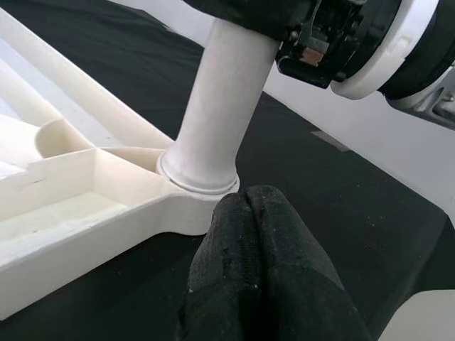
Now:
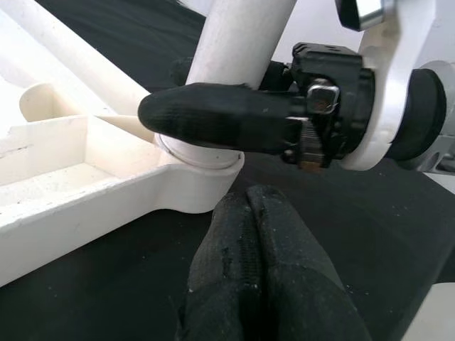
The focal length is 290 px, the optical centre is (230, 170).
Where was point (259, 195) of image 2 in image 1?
on the gripper
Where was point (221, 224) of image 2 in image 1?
on the gripper
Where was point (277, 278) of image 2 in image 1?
on the gripper
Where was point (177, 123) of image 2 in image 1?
moved
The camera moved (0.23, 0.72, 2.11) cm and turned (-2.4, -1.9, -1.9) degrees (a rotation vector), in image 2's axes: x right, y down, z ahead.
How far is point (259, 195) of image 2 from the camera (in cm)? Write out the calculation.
Match in image 1: it moves with the camera, so can't triangulate
Estimated depth ≈ 8.4 cm
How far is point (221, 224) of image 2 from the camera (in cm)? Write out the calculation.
Match in image 1: it moves with the camera, so can't triangulate
Estimated depth ≈ 7.4 cm
